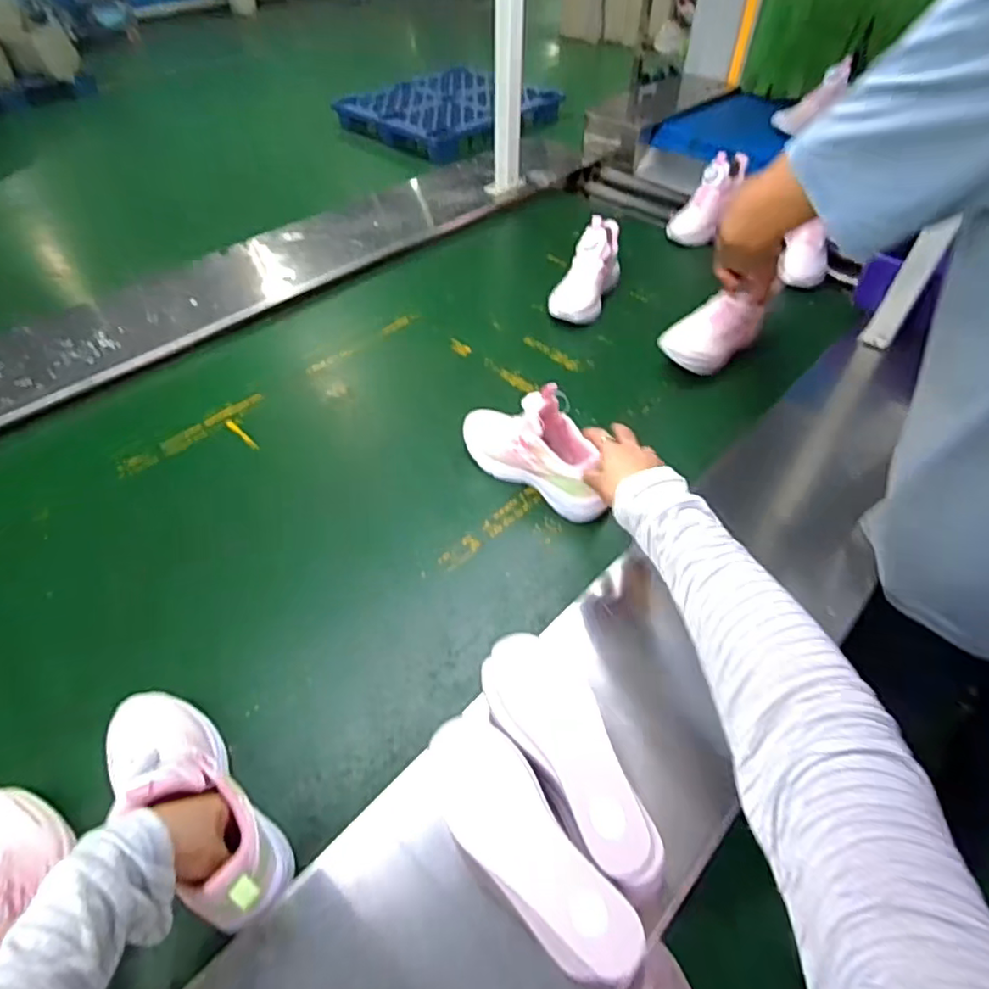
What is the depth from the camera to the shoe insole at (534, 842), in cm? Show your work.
Edge pixels: (439, 727), (624, 983)
True size across the line of sight ≈ 25.4 cm
Size in the image = √((624 - 439)² + (983 - 727)²) = 316 px
Focal length ≈ 600 px
Depth = focal length × true size / size in the image = 600 × 25.4 / 316 = 48.2 cm
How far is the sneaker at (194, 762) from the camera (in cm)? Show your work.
Edge pixels: (115, 710), (271, 906)
True size across the line of sight ≈ 20.6 cm
Size in the image = √((271 - 115)² + (906 - 710)²) = 251 px
Depth = focal length × true size / size in the image = 600 × 20.6 / 251 = 49.2 cm
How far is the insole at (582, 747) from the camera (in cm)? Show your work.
Edge pixels: (496, 643), (659, 876)
True size across the line of sight ≈ 25.0 cm
Size in the image = √((659 - 496)² + (876 - 643)²) = 284 px
Depth = focal length × true size / size in the image = 600 × 25.0 / 284 = 52.8 cm
